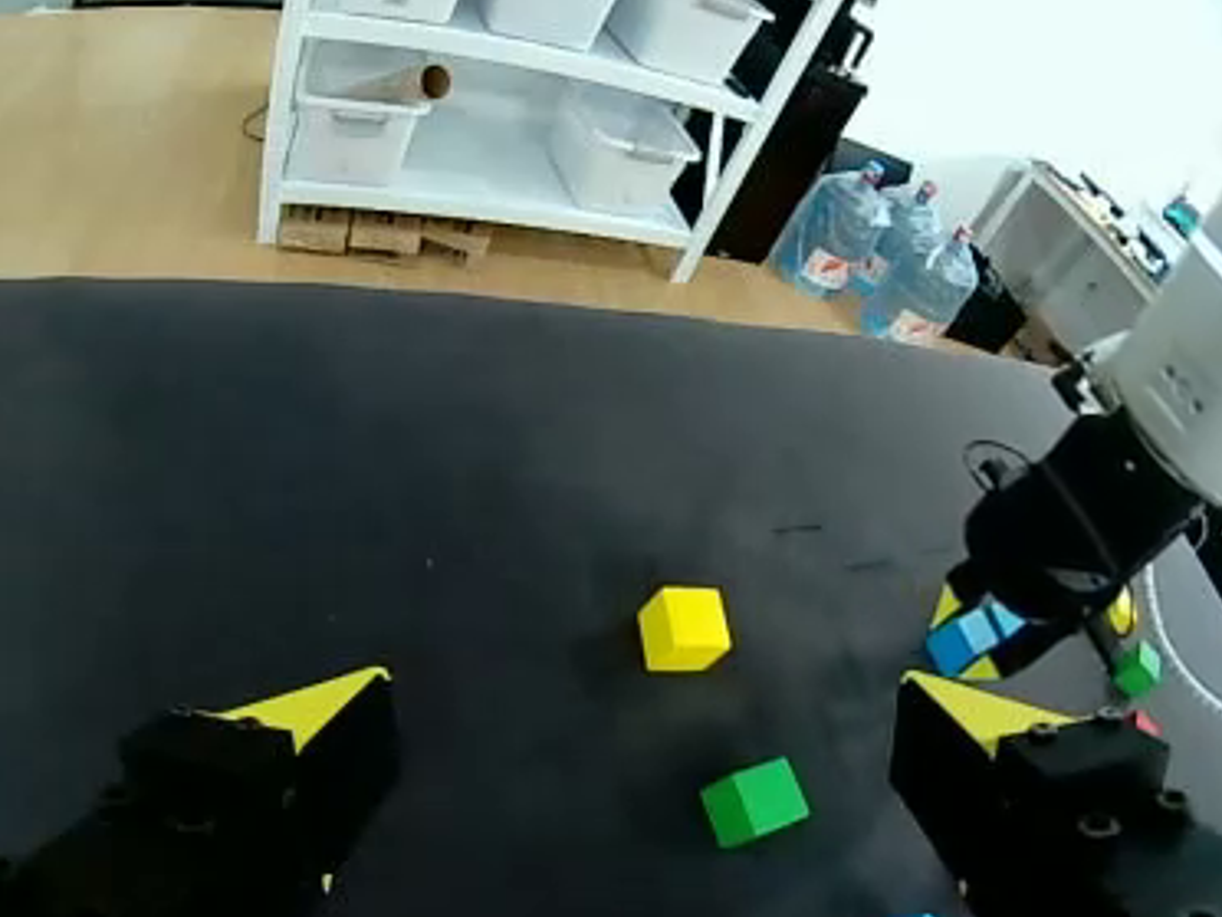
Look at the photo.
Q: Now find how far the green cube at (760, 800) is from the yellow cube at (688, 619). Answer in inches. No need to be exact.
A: 3
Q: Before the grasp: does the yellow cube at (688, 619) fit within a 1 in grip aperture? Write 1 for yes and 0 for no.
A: 0
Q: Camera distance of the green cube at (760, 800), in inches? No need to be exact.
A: 10
